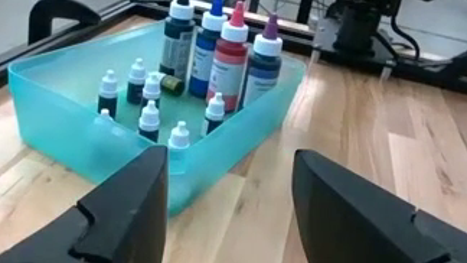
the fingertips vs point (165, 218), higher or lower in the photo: higher
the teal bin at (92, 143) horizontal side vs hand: left
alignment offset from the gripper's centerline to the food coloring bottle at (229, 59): 25 mm to the right, 87 mm down
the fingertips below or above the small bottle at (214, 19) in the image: below
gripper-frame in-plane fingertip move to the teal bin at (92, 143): 91 mm to the left, 106 mm down
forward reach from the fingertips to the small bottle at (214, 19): 430 mm
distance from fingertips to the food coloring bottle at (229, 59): 406 mm
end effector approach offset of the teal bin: 228 mm
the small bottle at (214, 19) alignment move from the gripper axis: 8 mm to the right, 49 mm down
